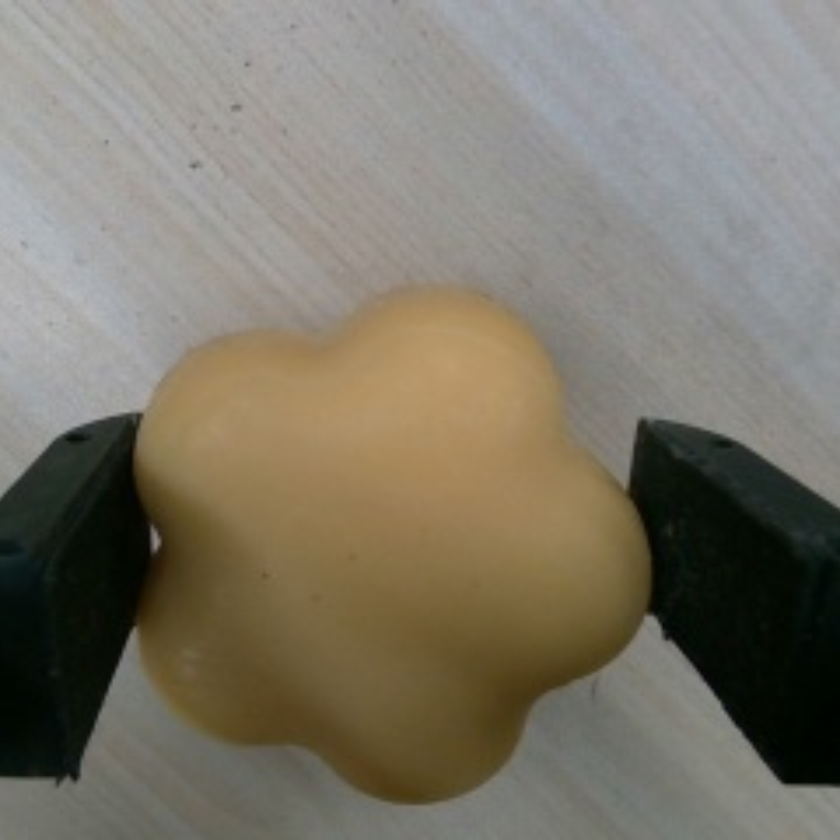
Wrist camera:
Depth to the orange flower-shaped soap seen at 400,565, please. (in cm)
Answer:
7.5 cm
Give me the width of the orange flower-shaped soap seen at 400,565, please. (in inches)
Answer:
2.1 in
